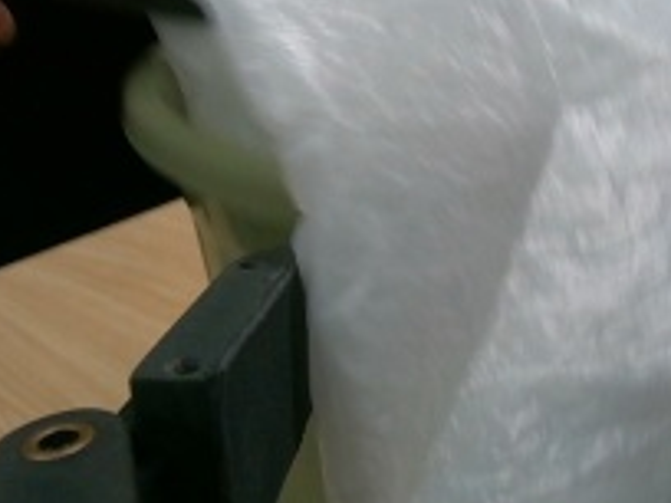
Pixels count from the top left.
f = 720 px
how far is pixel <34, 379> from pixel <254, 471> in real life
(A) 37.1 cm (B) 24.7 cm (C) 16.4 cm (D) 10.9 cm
(A)
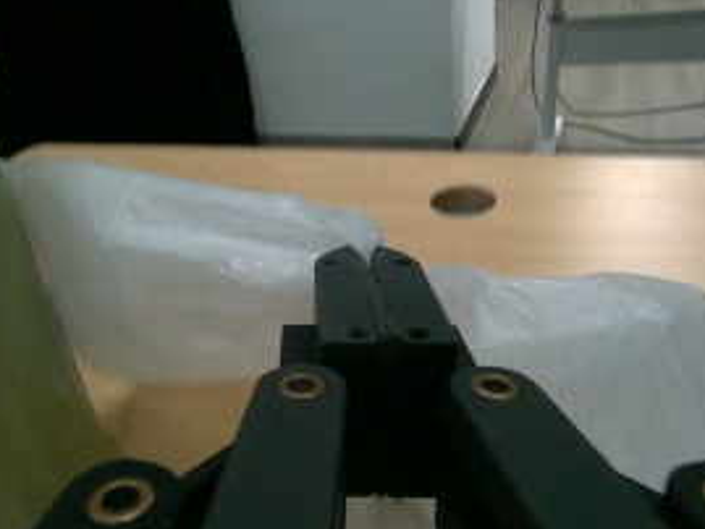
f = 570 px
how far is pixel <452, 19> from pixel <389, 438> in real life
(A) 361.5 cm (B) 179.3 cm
(B)
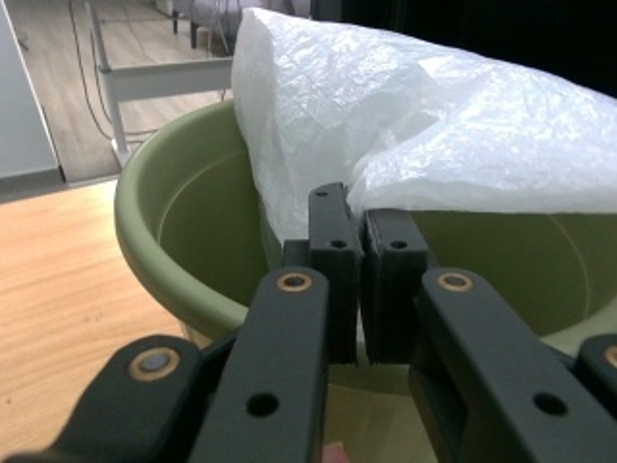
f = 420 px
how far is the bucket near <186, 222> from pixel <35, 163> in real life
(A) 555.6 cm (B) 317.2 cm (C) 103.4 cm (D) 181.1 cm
(D)
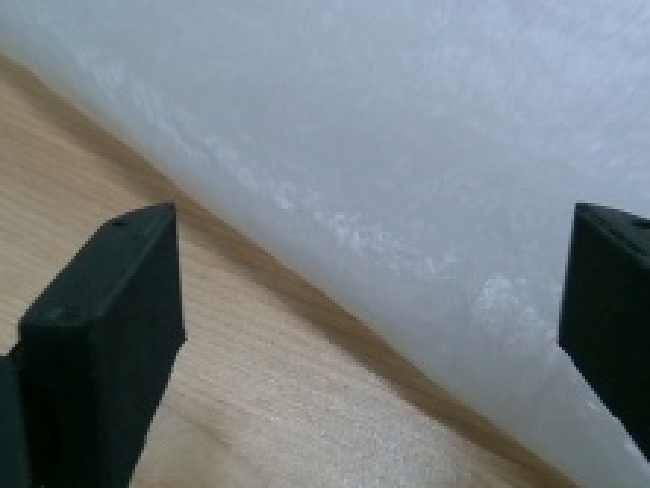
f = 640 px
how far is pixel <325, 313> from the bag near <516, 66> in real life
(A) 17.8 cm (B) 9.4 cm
(B)
